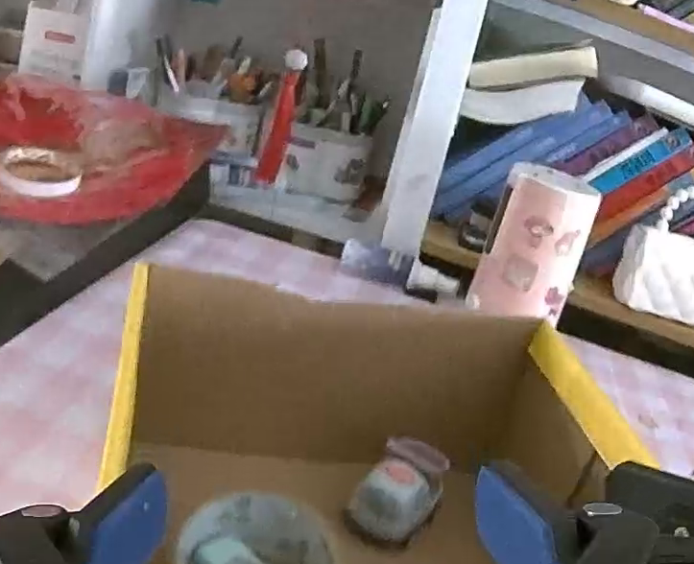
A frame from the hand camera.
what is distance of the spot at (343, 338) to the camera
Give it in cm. roughly 38.7 cm
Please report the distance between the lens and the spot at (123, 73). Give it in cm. roughly 83.7 cm
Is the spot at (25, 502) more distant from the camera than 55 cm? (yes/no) no
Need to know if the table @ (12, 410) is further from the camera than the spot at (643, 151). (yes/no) no
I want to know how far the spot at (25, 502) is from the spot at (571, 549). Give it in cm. roughly 31.4 cm
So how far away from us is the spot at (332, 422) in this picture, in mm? roughly 412 mm
